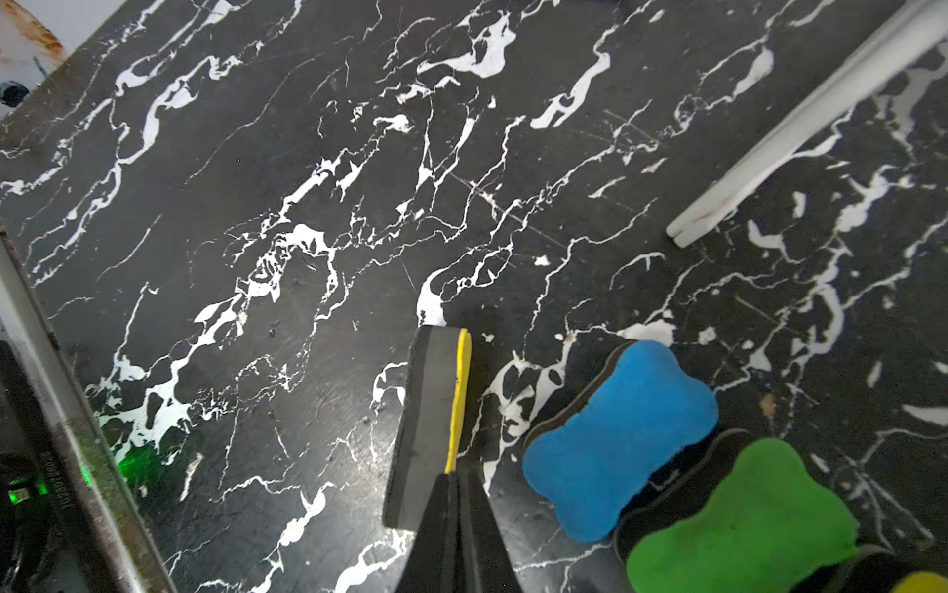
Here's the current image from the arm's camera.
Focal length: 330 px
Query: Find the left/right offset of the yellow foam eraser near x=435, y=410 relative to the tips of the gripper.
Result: 1.1 cm to the left to line up with the yellow foam eraser near x=435, y=410.
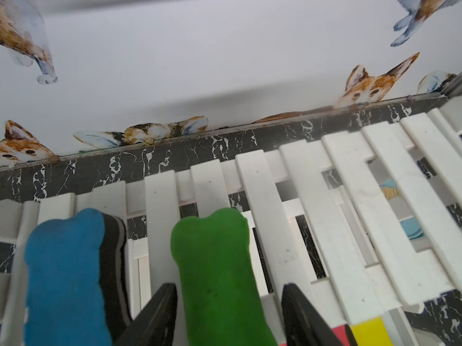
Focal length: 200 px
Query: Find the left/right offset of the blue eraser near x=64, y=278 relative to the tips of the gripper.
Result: 7.2 cm to the left to line up with the blue eraser near x=64, y=278.
